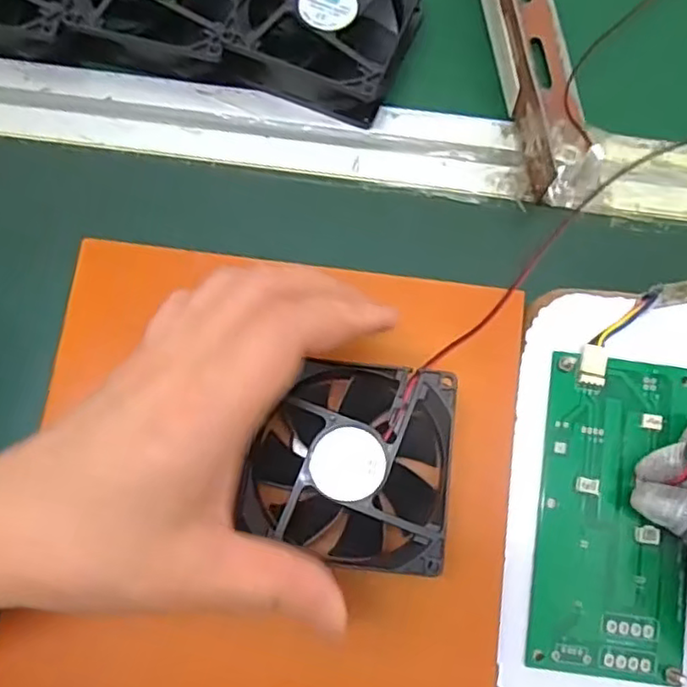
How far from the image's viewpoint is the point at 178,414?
7.66 inches

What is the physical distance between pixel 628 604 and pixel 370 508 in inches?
4.69

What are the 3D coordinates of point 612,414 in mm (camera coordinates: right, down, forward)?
(120, 32, 275)

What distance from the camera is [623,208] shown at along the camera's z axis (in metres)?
0.321

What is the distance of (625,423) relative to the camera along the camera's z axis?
10.79 inches

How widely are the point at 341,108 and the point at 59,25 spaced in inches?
5.49

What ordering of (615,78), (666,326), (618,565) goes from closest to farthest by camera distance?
(618,565), (666,326), (615,78)

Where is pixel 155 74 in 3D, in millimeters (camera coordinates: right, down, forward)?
(-94, -135, 346)

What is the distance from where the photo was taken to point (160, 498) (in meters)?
0.190

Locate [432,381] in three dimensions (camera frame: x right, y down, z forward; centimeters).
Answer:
(3.7, 1.6, 25.5)

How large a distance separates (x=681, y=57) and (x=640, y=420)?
346 mm

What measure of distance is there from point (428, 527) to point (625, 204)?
196 millimetres

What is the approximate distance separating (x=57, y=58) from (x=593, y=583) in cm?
36.4

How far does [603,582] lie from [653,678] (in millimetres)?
43

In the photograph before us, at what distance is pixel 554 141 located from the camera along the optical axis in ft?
1.079

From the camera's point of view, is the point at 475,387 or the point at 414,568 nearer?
the point at 414,568

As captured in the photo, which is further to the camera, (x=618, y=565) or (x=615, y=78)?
(x=615, y=78)

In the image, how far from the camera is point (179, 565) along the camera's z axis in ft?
0.639

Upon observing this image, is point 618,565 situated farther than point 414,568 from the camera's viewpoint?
Yes

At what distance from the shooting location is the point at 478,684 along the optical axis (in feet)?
0.810

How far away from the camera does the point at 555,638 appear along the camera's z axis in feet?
0.831

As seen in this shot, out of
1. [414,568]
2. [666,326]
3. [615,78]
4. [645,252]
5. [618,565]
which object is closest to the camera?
[414,568]

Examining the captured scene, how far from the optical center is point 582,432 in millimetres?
274
